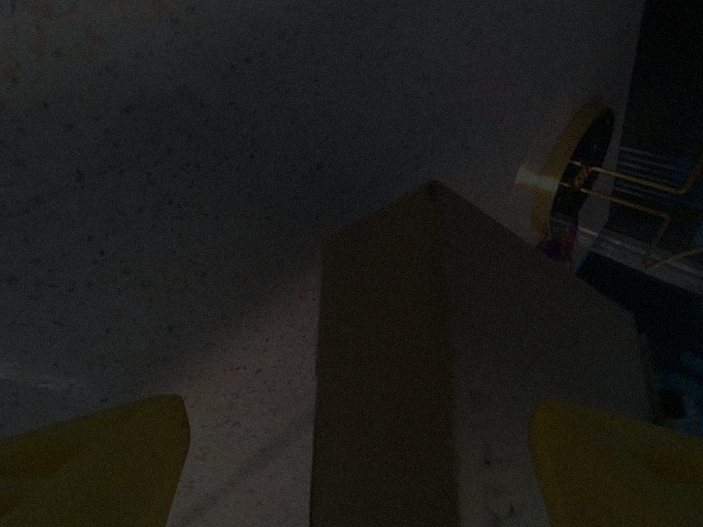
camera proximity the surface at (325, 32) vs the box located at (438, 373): the box located at (438, 373)
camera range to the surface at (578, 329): 21.1cm
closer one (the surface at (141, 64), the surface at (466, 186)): the surface at (141, 64)
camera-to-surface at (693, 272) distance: 78.0cm
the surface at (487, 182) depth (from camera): 36.6cm
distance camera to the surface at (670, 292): 80.3cm
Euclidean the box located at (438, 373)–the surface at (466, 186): 25.2cm
